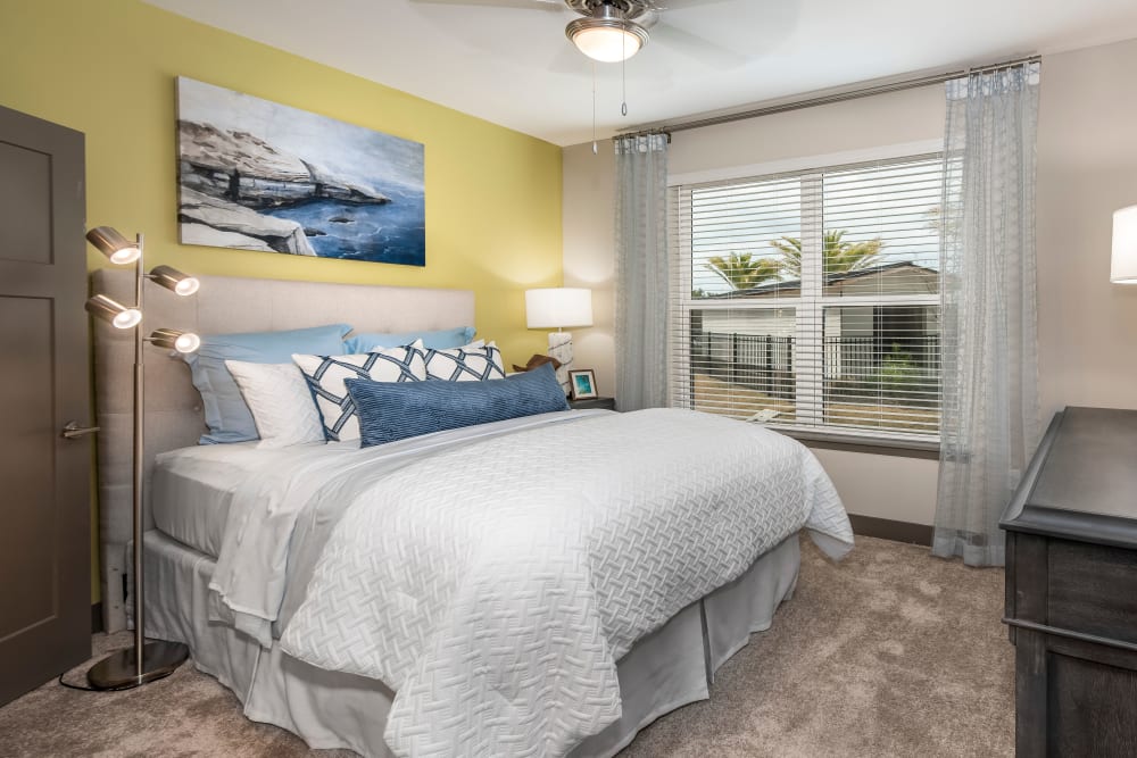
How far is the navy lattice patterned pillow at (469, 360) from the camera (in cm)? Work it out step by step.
Edge pixels: (425, 365), (501, 358)
Real size ≈ 34.2 cm
Apparent size = √((501 - 425)² + (365 - 358)²) = 76 px
Focal length ≈ 700 px
Distance from the camera = focal length × real size / apparent size = 700 × 34.2 / 76 = 315.0 cm
